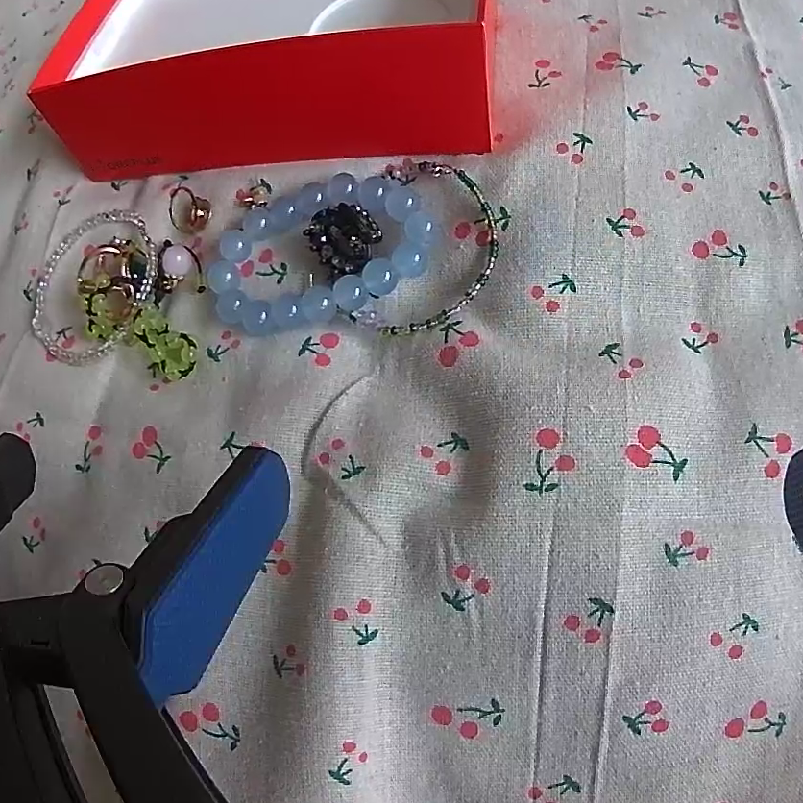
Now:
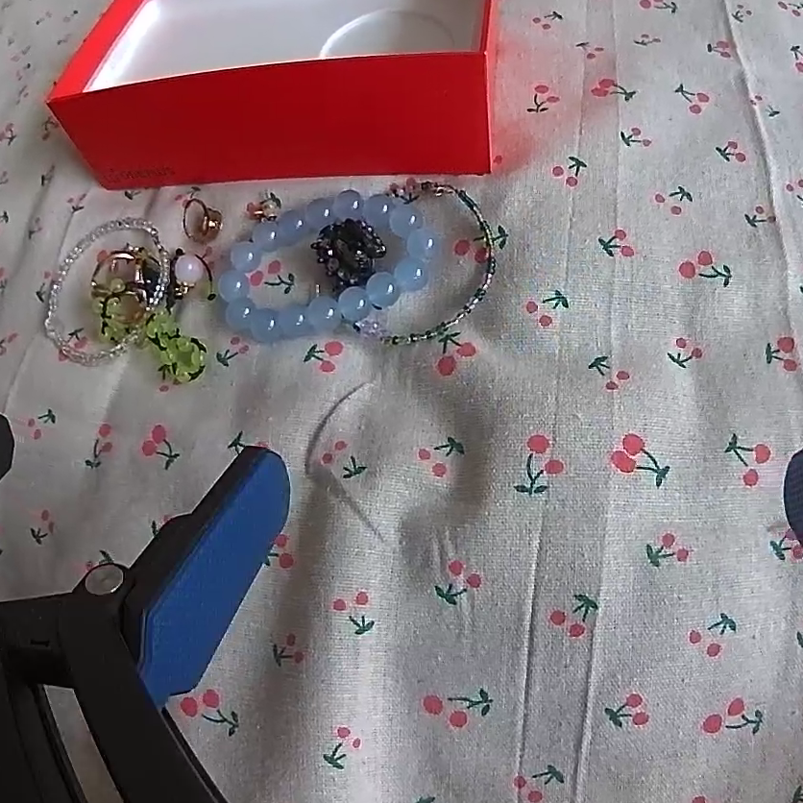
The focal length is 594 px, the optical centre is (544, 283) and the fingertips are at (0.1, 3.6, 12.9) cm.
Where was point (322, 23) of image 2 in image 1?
[313, 0]
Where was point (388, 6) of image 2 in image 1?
out of view
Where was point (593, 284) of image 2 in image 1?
[601, 267]
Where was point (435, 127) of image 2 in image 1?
[432, 103]
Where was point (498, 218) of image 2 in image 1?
[500, 198]
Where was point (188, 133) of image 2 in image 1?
[176, 118]
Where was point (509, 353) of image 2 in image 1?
[515, 342]
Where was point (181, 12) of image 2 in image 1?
out of view
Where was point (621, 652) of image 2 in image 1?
[640, 657]
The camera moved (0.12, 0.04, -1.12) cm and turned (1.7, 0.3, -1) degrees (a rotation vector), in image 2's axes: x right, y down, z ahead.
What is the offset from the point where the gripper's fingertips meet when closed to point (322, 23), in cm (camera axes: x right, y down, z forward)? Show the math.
Match in image 1: (313, 0)
Lens distortion: too large to triangulate
Depth ≈ 20.7 cm
Right of the camera ≈ -8.8 cm
Down from the camera ≈ -10.3 cm
Offset = (right, down, depth) - fingertips = (-8.8, -10.3, 20.7) - (0.1, 3.6, 12.9) = (-8.9, -13.9, 7.8) cm
Is that point where the fingertips would close? no
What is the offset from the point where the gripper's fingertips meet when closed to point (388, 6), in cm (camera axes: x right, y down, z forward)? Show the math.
Match in image 1: out of view, so can't triangulate
Depth ≈ 21.2 cm
Right of the camera ≈ -6.2 cm
Down from the camera ≈ -11.0 cm
Offset = (right, down, depth) - fingertips = (-6.2, -11.0, 21.2) - (0.1, 3.6, 12.9) = (-6.3, -14.6, 8.3) cm
Is that point where the fingertips would close? no
